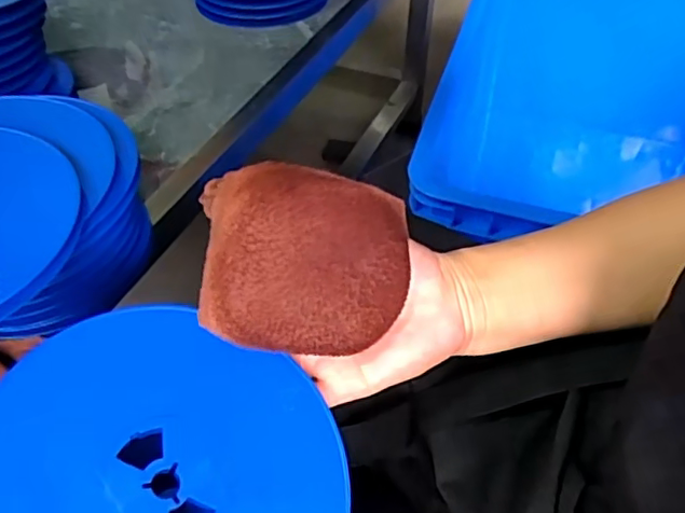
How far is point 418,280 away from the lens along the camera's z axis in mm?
358

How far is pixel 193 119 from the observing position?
634 millimetres

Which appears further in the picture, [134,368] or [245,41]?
[245,41]

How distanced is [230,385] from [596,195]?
96.6 cm

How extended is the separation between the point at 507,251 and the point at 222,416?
0.624 ft

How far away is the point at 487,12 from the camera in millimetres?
891

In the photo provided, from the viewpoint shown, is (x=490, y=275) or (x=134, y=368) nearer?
(x=134, y=368)

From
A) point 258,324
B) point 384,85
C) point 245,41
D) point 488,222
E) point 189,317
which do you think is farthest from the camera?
point 384,85

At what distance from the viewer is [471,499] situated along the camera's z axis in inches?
15.70

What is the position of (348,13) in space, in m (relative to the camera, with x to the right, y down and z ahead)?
(0.008, -0.308, 0.801)

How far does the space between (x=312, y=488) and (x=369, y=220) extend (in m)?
0.137

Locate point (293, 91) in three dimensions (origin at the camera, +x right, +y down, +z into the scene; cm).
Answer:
(-5.4, -18.2, 69.1)

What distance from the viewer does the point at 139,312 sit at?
0.320m

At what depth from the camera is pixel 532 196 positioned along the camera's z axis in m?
1.136

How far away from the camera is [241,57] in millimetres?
718

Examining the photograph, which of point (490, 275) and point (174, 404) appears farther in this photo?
point (490, 275)

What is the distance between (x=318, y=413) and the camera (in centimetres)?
33.0

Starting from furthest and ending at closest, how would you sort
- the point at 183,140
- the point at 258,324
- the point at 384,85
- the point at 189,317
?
the point at 384,85 > the point at 183,140 > the point at 189,317 > the point at 258,324

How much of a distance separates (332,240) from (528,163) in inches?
34.87

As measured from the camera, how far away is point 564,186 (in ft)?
3.715

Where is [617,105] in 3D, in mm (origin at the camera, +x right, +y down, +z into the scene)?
(455, -251, 1079)

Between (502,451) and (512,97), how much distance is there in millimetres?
739

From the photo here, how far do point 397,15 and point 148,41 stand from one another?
3.200 feet
